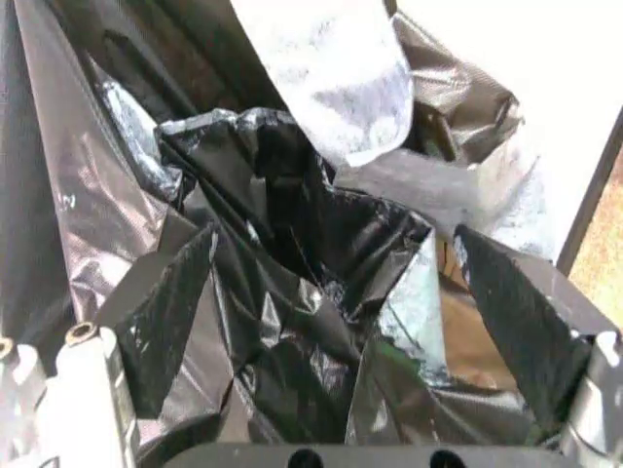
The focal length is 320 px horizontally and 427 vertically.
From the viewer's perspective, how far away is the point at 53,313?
179mm

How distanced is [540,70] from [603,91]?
0.299 m

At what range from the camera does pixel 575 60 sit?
58.6 cm

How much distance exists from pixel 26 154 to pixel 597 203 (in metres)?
1.016

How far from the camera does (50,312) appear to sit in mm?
178

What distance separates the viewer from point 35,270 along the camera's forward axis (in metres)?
0.174

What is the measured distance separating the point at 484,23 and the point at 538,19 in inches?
6.29

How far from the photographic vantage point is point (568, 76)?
577 millimetres

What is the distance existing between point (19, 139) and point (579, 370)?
0.783ft

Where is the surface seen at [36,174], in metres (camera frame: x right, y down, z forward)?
(-0.148, -0.025, 0.170)

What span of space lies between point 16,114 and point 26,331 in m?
0.087

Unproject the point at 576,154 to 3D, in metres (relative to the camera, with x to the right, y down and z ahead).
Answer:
(0.551, -0.126, 0.643)

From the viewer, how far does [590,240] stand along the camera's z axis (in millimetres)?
688

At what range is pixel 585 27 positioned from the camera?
594 millimetres

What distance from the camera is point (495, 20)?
438mm

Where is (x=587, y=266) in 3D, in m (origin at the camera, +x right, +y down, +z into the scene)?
(0.597, 0.049, 0.670)

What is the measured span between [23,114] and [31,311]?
8.0 cm

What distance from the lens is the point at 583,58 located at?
23.85 inches

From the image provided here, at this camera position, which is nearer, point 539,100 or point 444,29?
point 444,29
